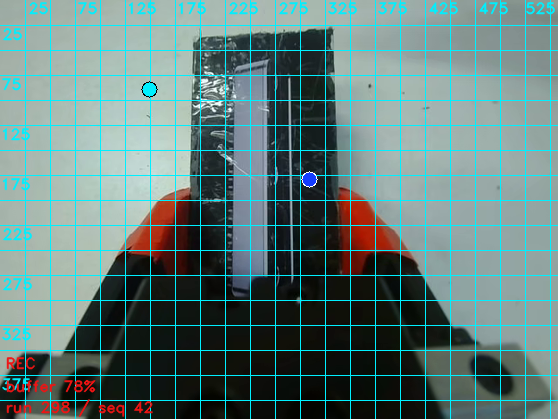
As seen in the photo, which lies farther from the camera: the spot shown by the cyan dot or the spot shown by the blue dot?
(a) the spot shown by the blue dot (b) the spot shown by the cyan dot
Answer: b
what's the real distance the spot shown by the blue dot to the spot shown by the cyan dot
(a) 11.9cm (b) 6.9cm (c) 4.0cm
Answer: a
